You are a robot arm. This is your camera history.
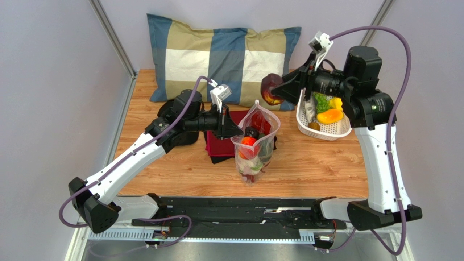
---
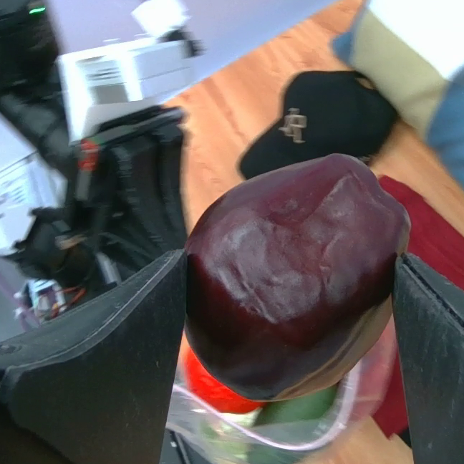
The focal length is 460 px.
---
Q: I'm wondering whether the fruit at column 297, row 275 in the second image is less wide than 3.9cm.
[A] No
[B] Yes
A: [A]
